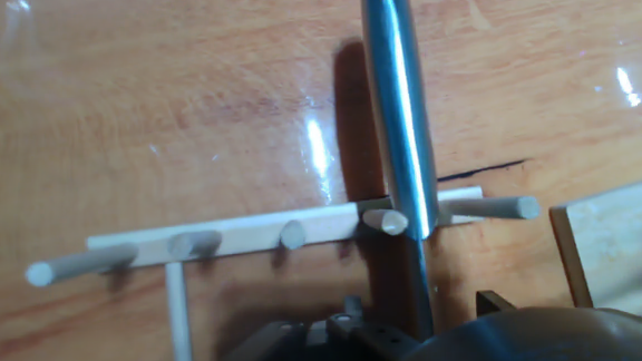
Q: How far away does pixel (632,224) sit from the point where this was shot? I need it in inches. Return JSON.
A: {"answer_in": 11.0}
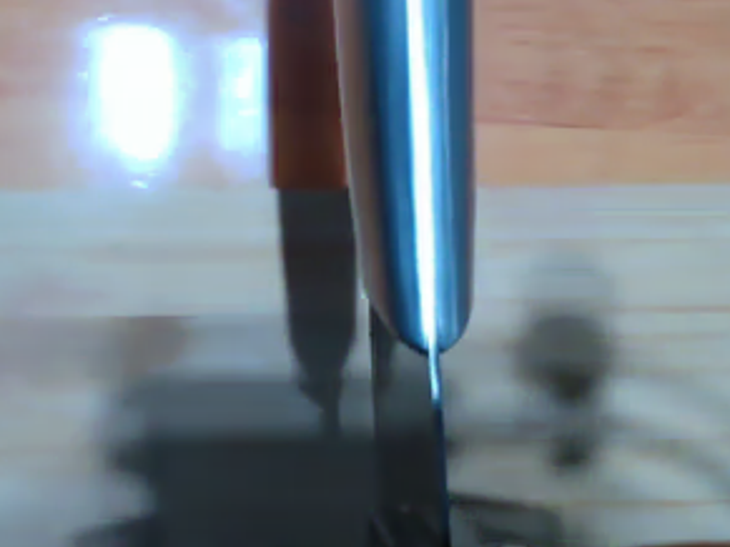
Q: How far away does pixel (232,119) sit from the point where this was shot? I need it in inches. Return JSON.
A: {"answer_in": 13.2}
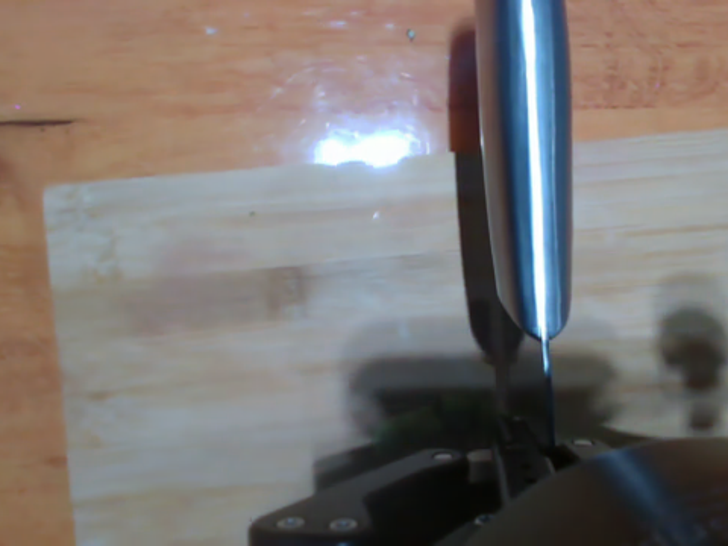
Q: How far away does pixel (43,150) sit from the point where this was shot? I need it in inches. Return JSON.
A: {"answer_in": 10.6}
